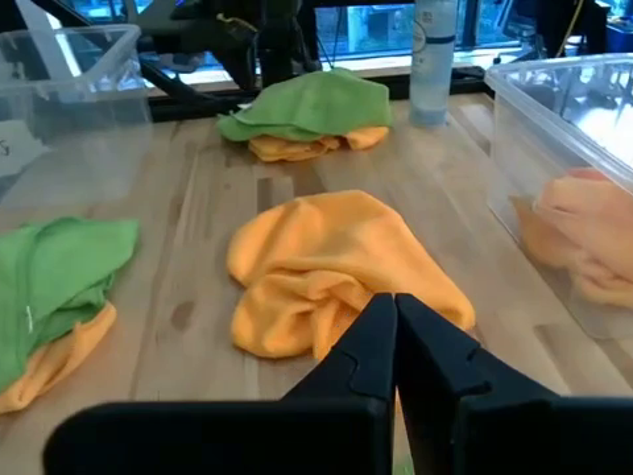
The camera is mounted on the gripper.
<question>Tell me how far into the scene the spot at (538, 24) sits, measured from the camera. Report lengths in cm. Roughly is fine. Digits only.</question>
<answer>260</answer>
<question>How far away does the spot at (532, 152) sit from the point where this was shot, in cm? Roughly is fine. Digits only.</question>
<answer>35</answer>
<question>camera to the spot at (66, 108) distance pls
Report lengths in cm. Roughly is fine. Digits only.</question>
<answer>46</answer>
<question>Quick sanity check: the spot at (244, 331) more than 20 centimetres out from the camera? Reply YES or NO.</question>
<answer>YES</answer>
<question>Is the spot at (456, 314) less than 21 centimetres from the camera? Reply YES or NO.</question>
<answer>NO</answer>
